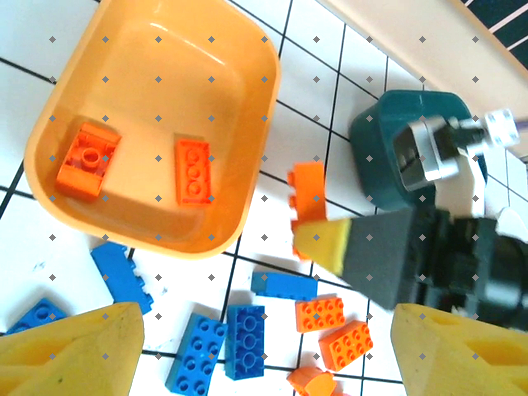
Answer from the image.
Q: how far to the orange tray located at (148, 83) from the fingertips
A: 294 millimeters
